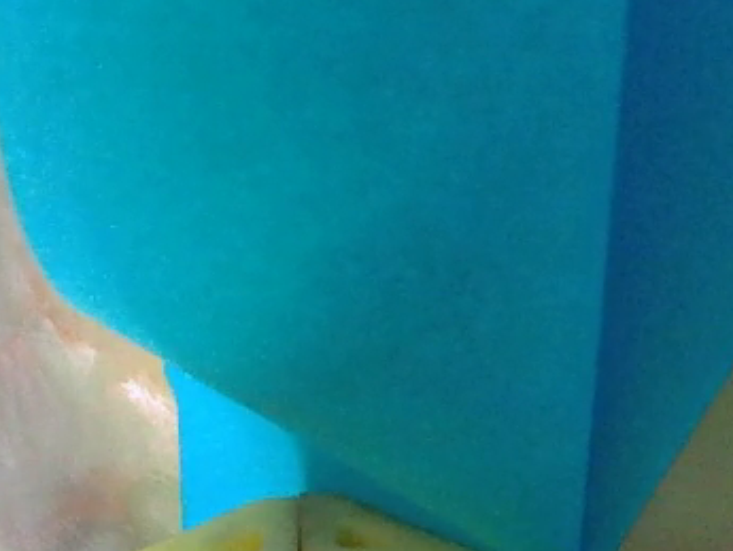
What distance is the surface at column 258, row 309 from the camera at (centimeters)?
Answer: approx. 8.6 centimeters
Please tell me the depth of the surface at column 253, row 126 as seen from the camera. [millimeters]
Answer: approx. 76 millimeters
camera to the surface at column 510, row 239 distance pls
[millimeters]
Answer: approx. 62 millimeters
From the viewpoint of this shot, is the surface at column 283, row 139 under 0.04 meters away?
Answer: nope
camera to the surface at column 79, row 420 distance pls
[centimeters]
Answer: approx. 15.4 centimeters
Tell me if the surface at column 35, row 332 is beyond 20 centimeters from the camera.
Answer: nope
